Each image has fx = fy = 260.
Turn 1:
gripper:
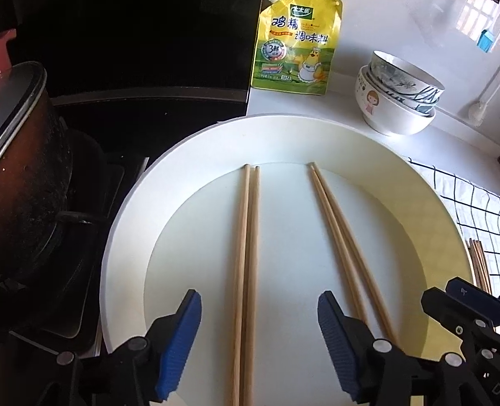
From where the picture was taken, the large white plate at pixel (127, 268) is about 15.3 cm away.
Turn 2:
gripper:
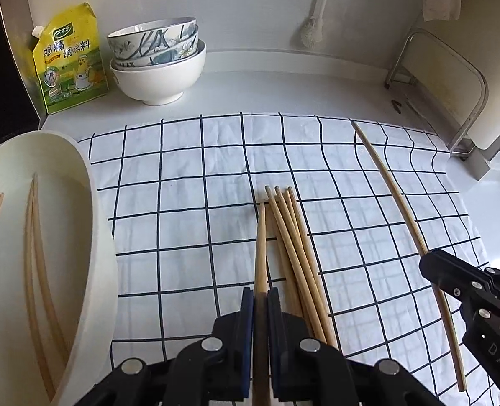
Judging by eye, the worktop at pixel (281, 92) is 37.6 cm from the camera.
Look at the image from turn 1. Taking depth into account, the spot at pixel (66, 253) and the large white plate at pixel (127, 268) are 8.6 cm apart.
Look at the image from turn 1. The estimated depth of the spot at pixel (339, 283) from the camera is 19.6 cm.
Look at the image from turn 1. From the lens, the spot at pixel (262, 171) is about 24.8 cm away.
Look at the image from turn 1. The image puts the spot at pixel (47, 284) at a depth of 16.9 cm.
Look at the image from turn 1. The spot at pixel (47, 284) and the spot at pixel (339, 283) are 26.0 cm apart.
